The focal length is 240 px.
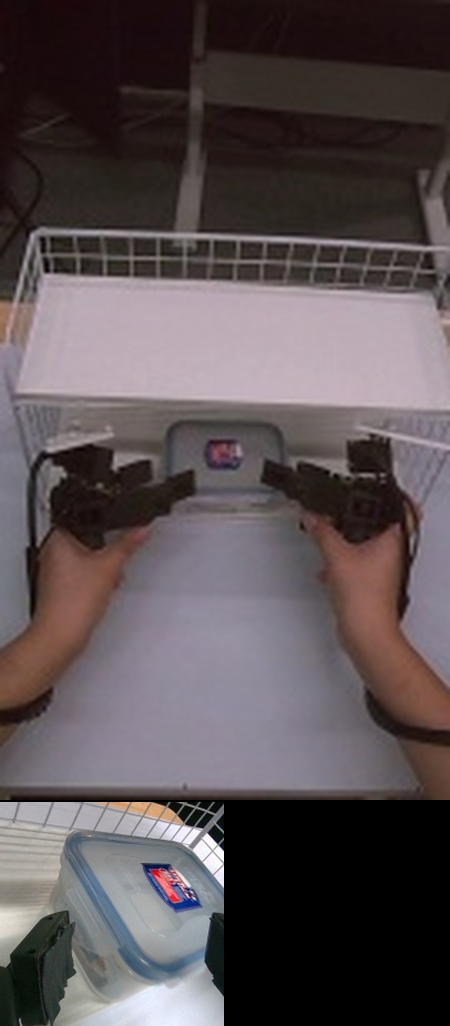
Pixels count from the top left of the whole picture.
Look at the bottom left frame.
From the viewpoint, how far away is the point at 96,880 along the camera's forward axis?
0.118 metres

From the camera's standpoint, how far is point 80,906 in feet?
0.391

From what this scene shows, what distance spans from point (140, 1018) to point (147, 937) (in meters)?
0.073

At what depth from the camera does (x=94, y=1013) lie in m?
0.144

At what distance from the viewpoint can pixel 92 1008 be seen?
14.2 centimetres

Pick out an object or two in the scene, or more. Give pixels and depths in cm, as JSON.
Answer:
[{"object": "container", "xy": [132, 915], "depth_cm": 11.7}]

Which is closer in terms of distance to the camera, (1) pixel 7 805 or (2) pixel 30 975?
(2) pixel 30 975

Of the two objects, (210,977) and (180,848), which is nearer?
(180,848)

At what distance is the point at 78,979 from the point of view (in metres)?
0.143

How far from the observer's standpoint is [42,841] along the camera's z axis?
0.198 meters

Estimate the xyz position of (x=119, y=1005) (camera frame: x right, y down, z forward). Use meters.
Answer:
(0.005, 0.060, 0.155)

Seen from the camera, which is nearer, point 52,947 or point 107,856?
point 52,947

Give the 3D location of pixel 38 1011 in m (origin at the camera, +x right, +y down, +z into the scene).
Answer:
(-0.022, 0.029, 0.070)

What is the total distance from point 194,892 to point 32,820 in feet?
0.493

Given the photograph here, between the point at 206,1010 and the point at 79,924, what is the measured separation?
14.0cm

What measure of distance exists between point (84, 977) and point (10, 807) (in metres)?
0.159

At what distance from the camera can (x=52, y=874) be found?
0.587 ft

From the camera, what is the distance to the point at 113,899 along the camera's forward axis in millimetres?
118
